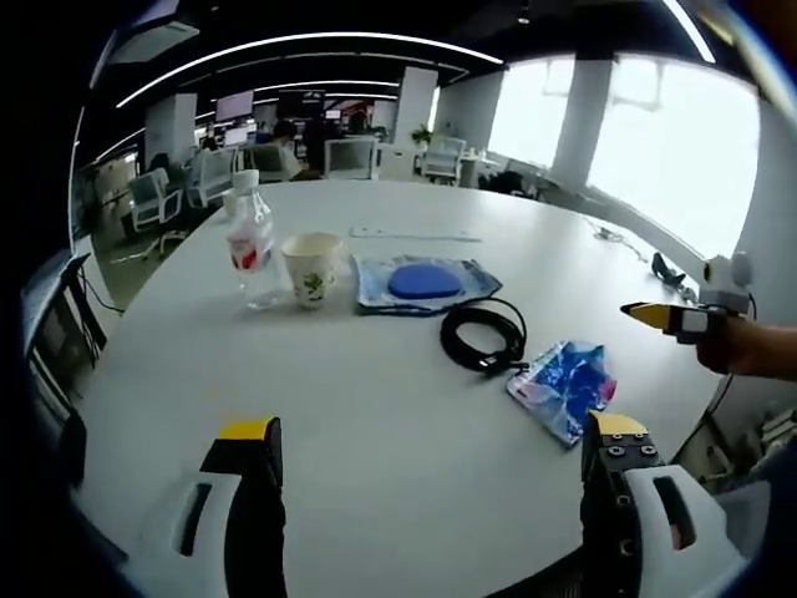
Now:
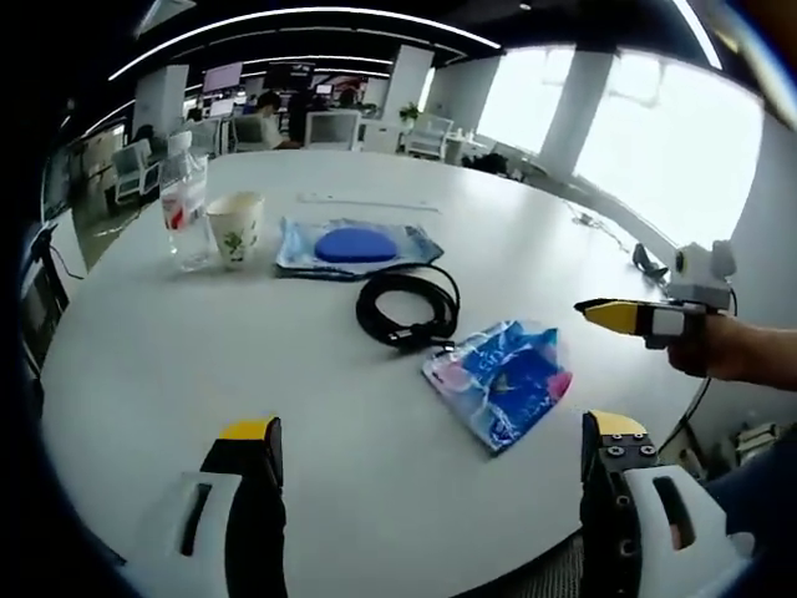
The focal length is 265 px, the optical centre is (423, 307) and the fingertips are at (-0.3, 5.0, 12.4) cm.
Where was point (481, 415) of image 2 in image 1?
[559, 420]
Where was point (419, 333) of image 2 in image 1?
[500, 359]
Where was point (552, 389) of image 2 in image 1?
[602, 395]
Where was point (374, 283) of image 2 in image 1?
[451, 317]
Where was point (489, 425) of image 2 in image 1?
[565, 426]
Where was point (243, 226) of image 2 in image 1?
[324, 267]
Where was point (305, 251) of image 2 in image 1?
[380, 288]
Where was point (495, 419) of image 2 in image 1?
[567, 421]
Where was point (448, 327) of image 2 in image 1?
[517, 351]
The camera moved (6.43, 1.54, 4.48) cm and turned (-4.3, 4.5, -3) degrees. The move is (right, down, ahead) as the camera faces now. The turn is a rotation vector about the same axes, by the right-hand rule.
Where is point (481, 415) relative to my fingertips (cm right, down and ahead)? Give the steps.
In image 1: (559, 420)
Lens distortion: too large to triangulate
Depth ≈ 18.7 cm
Right of the camera ≈ 4.4 cm
Down from the camera ≈ 8.3 cm
From the fingertips = (right, down, depth) - fingertips = (4.4, 8.3, 18.7) - (-0.3, 5.0, 12.4) = (4.7, 3.3, 6.3) cm
Between the fingers? no
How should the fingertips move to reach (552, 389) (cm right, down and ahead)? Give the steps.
In image 1: (602, 395)
Lens distortion: too large to triangulate
Depth ≈ 23.6 cm
Right of the camera ≈ 13.0 cm
Down from the camera ≈ 8.3 cm
From the fingertips = (right, down, depth) - fingertips = (13.0, 8.3, 23.6) - (-0.3, 5.0, 12.4) = (13.3, 3.3, 11.2) cm
Between the fingers? no
